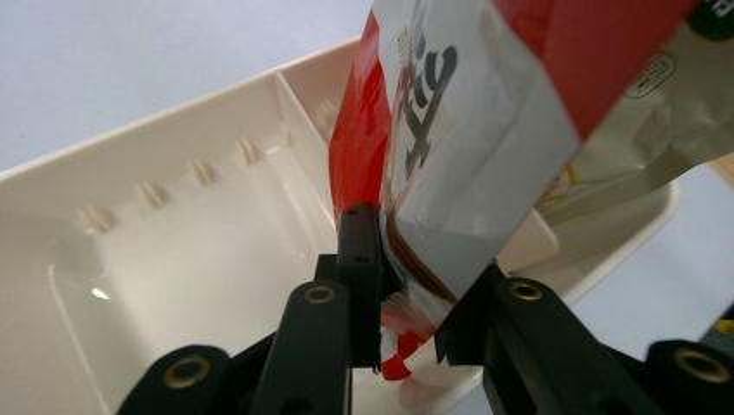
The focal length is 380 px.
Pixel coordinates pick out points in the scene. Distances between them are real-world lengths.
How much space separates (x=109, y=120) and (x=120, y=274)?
0.290 feet

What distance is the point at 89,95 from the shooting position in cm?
20.8

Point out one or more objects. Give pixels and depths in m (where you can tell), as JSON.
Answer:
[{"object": "smooth cream plastic tray", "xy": [173, 260], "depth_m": 0.181}, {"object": "glossy red foil pouch", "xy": [450, 130]}]

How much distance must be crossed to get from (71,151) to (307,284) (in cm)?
12.6

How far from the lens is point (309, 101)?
0.198m

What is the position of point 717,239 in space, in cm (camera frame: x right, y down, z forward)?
(22.2, 2.0, 23.7)

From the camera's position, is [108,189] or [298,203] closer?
[108,189]

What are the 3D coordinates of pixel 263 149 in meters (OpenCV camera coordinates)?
(-0.055, -0.031, 0.203)

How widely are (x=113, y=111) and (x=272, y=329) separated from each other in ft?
0.491

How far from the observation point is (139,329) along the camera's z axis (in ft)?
0.550

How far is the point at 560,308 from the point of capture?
0.065 m

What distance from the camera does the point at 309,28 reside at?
249 mm

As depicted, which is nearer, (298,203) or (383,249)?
(383,249)

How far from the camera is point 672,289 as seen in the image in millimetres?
220

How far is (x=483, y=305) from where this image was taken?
0.247 ft

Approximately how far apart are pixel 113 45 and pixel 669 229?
1.175 ft

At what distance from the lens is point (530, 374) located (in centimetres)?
5.5

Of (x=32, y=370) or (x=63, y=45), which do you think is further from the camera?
(x=63, y=45)
